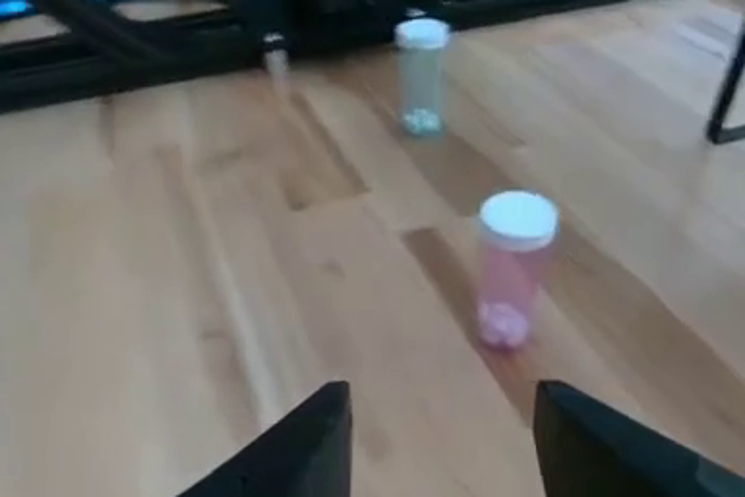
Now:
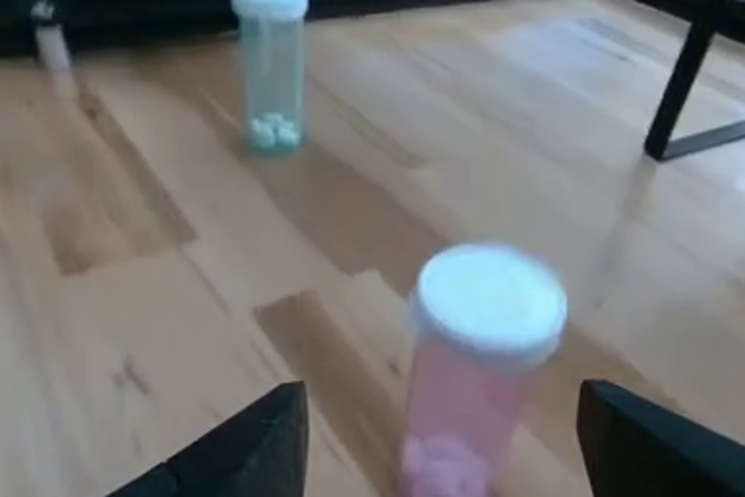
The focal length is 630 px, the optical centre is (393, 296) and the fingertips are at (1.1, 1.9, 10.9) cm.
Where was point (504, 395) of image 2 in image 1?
[525, 267]
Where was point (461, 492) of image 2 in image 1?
[509, 330]
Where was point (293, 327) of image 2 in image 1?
[423, 245]
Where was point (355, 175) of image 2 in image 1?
[474, 152]
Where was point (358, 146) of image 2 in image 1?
[479, 131]
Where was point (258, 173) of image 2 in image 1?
[408, 149]
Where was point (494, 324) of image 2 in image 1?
[519, 228]
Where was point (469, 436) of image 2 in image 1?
[514, 300]
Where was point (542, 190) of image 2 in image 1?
[611, 165]
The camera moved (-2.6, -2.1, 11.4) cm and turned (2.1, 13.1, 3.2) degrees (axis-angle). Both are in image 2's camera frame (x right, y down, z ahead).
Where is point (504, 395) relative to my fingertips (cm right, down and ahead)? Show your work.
Same point in image 1: (525, 267)
Lens distortion: small
Corrected for the turn = (525, 267) rotated by (-2.1, -13.1, -3.2) degrees = (378, 287)
Disparity in x = 378 - 504 = -126 px
Pixels from centre = 378 - 393 = -15 px
Depth = (focal length · move right - pixels from centre · move ahead) / disparity = (630 · (-2.6) - (-15) · 11.4) / (-126) = (-1638 - (-171)) / (-126) = -1467 / (-126) = 11.6 cm
Right of the camera = (x - centre x) · depth / focal length = (504 - 393) · 11.6 / 630 = 2.0 cm
Down from the camera = (y - centre y) · depth / focal length = (395 - 296) · 11.6 / 630 = 1.8 cm
Offset = (right, down, depth) - fingertips = (2.0, 1.8, 11.6) - (1.1, 1.9, 10.9) = (0.9, -0.1, 0.7) cm
If I closed now, would that point be between the fingertips? maybe
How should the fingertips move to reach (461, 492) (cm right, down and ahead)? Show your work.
Same point in image 1: (509, 330)
Lens distortion: small
Corrected for the turn = (509, 330) rotated by (-2.1, -13.1, -3.2) degrees = (366, 350)
Disparity in y = 350 - 492 = -142 px
Pixels from centre = 350 - 296 = 54 px
Depth = (focal length · move down - pixels from centre · move ahead) / disparity = (630 · (-2.1) - 54 · 11.4) / (-142) = (-1323 - 615.6) / (-142) = -1938.6 / (-142) = 13.7 cm
Right of the camera = (x - centre x) · depth / focal length = (461 - 393) · 13.7 / 630 = 1.5 cm
Down from the camera = (y - centre y) · depth / focal length = (492 - 296) · 13.7 / 630 = 4.3 cm
Offset = (right, down, depth) - fingertips = (1.5, 4.3, 13.7) - (1.1, 1.9, 10.9) = (0.4, 2.4, 2.8) cm
If I closed now, would that point be between the fingertips? no
